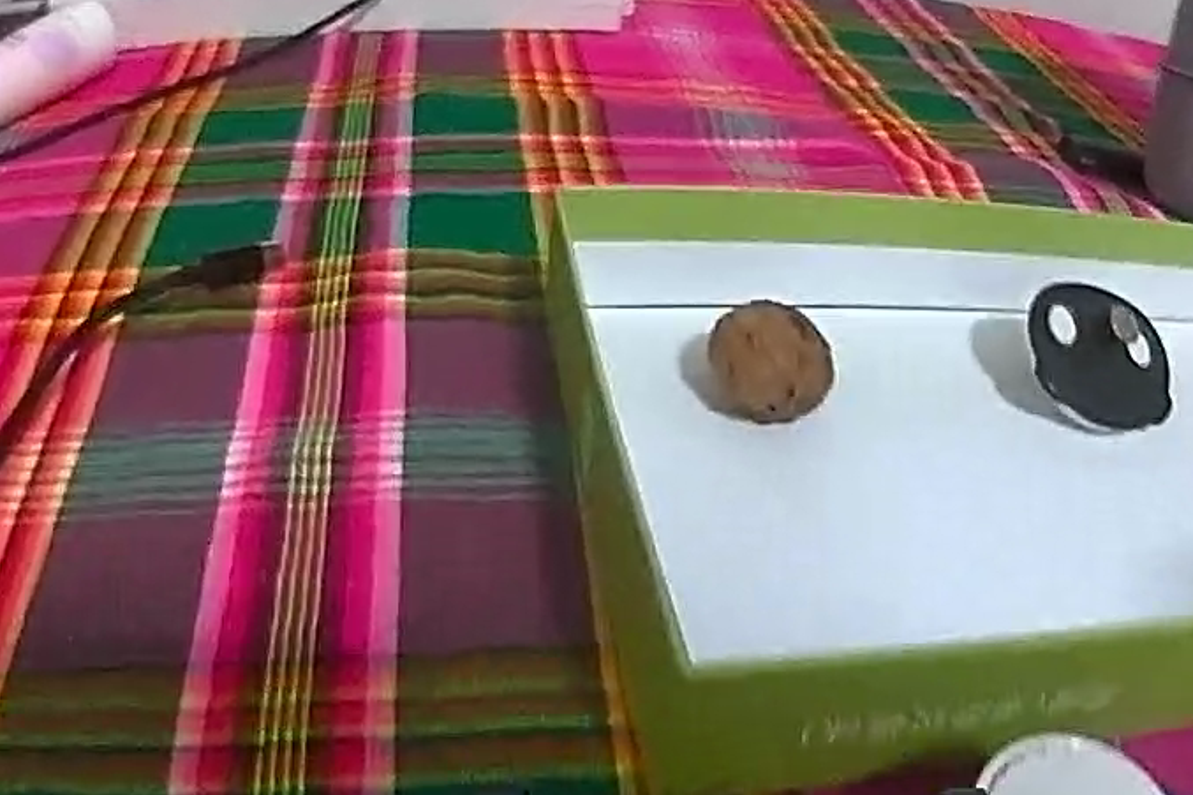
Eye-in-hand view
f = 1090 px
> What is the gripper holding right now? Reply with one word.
Nothing
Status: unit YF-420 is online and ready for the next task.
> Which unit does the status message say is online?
Unit YF-420
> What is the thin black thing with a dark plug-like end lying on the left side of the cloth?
It looks like a black cable with a connector on its end.
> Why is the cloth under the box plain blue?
The cloth isn't plain blue; it has a multicolored plaid pattern with a lot of pink.
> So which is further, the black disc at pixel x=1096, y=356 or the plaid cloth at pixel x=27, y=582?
It would be the black disc.
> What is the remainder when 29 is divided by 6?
The remainder is 5
